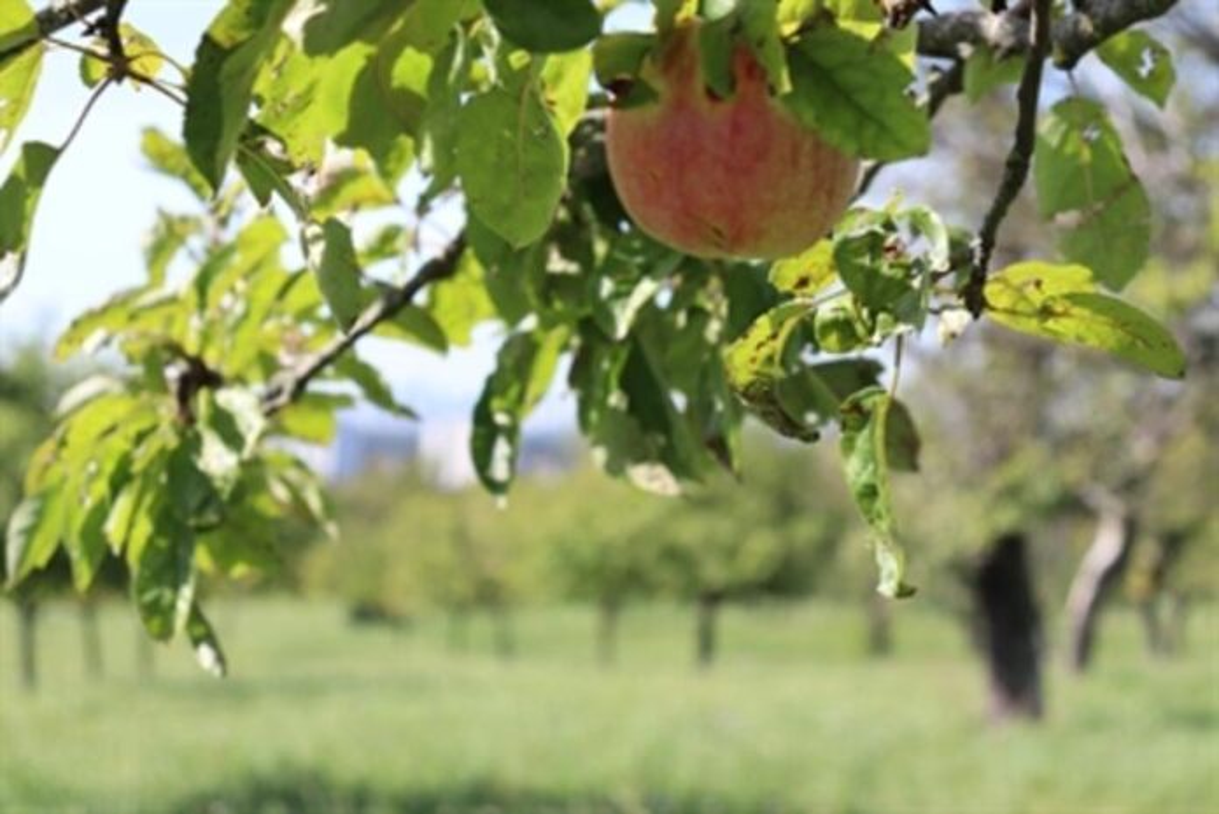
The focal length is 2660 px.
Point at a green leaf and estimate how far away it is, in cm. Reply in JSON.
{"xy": [874, 482], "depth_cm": 81.9}
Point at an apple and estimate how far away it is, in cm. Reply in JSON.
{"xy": [724, 161], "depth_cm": 83.0}
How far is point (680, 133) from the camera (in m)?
0.833
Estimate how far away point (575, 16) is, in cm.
80.4
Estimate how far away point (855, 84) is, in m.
0.815
